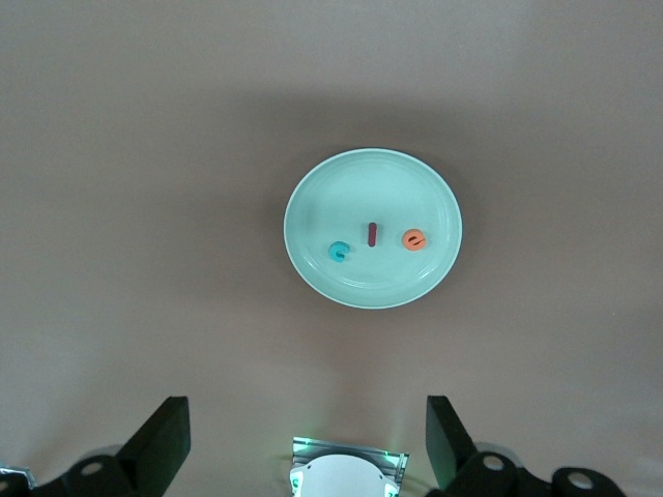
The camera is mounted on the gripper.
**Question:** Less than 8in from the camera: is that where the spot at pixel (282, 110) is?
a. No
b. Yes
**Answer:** a

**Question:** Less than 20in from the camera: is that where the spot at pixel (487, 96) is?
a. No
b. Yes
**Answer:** b

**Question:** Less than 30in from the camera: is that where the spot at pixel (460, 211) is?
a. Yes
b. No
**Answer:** a

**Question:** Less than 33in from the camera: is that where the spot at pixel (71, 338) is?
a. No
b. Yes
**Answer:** b

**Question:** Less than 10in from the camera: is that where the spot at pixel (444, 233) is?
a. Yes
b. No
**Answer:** b

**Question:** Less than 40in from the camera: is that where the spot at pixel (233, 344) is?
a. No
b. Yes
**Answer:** b

